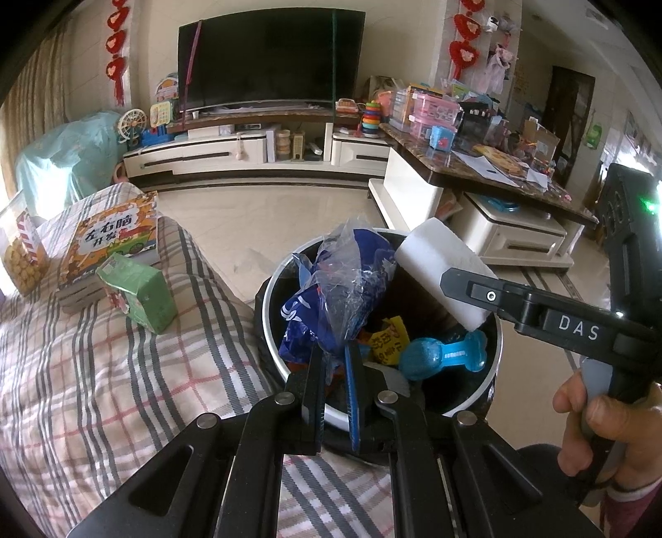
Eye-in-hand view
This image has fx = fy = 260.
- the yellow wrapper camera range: 272 mm
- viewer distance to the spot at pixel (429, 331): 276 mm
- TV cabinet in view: yes
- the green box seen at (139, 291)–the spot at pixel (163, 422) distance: 98 mm
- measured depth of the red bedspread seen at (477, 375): not in view
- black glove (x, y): not in this picture
